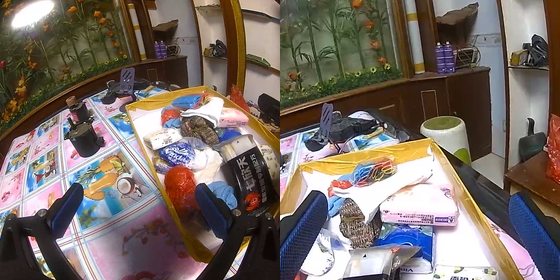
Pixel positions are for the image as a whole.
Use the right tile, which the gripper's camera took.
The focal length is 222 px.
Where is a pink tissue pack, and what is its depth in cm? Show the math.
Location: (419, 205)
Edge pixels: (385, 200), (456, 205)
Size in pixels = √((456 − 385)² + (205 − 200)²) = 71 px
Physical size ≈ 7.2 cm
Distance from the camera = focal length × physical size ÷ size in pixels = 222 × 7.2 ÷ 71 = 22.5 cm
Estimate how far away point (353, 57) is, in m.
1.43
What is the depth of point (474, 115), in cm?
167.3
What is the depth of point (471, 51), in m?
1.63
